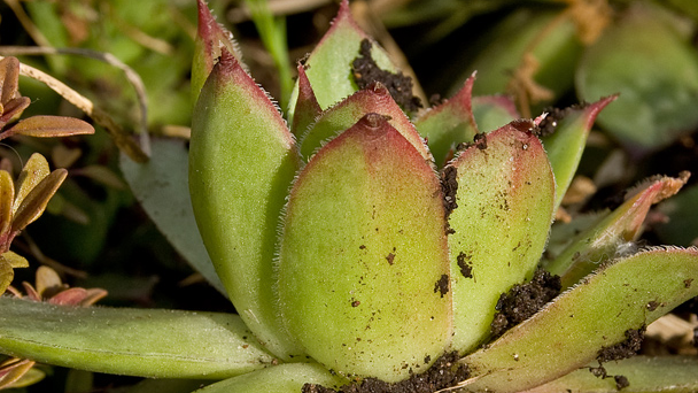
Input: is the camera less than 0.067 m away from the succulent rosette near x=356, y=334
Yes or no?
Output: no
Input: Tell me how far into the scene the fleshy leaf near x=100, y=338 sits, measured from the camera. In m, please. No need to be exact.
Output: 0.16 m
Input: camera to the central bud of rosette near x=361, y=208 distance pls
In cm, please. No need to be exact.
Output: 16 cm
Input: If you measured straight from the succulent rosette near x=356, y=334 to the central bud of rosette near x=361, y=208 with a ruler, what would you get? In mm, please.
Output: 16 mm
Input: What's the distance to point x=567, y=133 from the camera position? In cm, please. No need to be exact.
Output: 18 cm
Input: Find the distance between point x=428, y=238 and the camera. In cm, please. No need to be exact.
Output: 16 cm
